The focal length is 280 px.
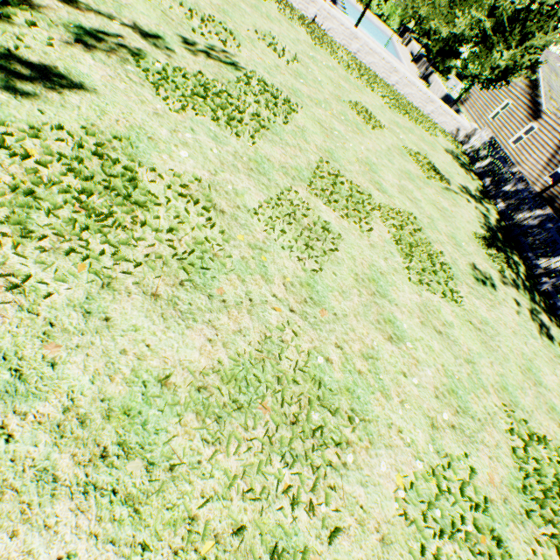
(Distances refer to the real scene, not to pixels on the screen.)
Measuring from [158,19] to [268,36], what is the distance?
4356 millimetres

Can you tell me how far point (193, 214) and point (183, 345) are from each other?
164 cm

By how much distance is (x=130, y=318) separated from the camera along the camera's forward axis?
7.96 ft

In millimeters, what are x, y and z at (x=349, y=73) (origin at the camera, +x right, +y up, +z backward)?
(2851, 8446, -11477)

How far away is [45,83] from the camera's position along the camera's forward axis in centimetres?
334

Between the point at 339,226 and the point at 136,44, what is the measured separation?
4658mm

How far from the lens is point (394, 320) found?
425cm

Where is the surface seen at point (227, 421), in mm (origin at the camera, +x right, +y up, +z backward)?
(-442, -1201, -2379)

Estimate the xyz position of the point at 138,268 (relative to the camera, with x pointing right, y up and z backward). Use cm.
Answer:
(-136, 11, -270)

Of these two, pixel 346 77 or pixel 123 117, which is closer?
pixel 123 117

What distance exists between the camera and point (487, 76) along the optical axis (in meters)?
14.3

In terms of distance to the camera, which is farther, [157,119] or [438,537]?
[157,119]

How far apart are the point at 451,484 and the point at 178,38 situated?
28.2ft

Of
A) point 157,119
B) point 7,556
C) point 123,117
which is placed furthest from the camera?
point 157,119

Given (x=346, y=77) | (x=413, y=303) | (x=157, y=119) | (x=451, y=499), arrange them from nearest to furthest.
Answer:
1. (x=451, y=499)
2. (x=157, y=119)
3. (x=413, y=303)
4. (x=346, y=77)

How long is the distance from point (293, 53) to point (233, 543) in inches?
457

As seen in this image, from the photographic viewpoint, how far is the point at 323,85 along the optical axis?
29.0 ft

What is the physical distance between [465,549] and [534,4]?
20.3 meters

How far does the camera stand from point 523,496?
3.63 meters

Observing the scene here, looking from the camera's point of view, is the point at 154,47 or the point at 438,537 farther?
the point at 154,47

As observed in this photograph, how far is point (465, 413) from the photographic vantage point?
3938 mm

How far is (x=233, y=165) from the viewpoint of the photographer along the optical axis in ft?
14.1

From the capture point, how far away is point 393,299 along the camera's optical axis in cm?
453
